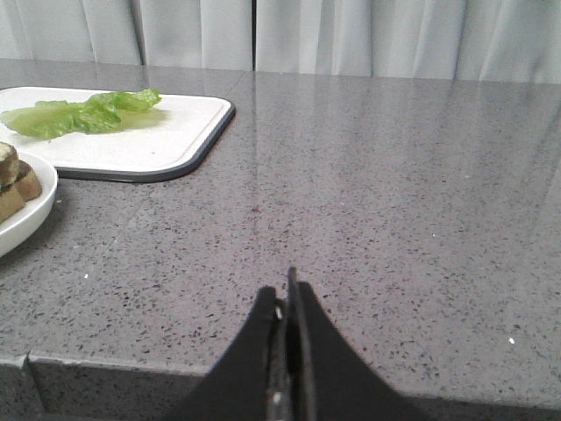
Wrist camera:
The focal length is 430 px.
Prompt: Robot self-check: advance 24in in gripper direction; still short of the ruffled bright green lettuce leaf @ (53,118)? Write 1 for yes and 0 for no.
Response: 0

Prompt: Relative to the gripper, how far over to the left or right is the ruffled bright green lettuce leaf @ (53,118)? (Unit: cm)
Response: 22.5cm left.

